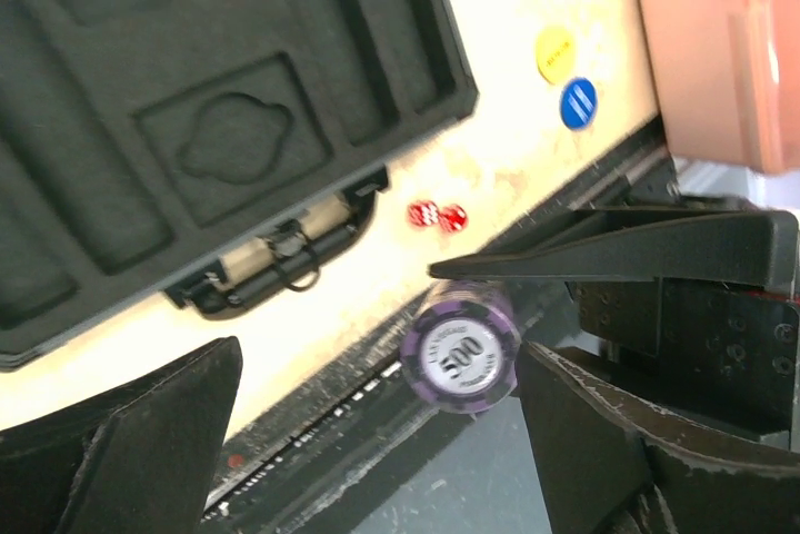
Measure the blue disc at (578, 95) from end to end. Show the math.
Real size ~ 4.8 cm
Edges: (578, 78), (578, 129)
Size in the image = 129 - 78 = 51 px
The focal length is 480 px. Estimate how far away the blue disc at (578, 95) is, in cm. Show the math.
Depth = focal length * real size / size in the image = 480 * 4.8 / 51 = 45.2 cm
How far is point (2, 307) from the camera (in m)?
0.240
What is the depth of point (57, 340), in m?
0.242
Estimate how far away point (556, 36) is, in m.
0.434
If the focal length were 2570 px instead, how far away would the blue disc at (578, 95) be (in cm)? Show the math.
Depth = focal length * real size / size in the image = 2570 * 4.8 / 51 = 241.9 cm
